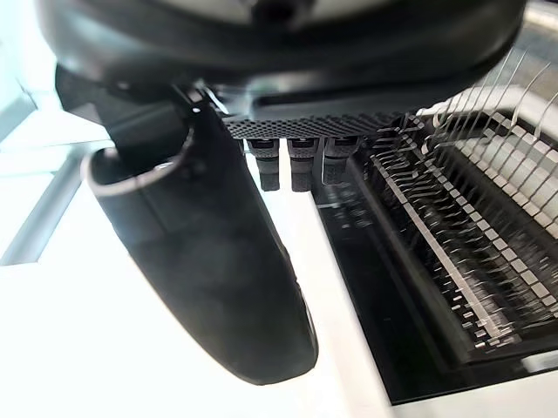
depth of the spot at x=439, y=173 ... 50 cm
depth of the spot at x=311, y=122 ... 8 cm
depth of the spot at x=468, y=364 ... 27 cm
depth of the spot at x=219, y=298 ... 7 cm
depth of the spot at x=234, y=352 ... 8 cm
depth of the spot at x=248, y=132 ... 9 cm
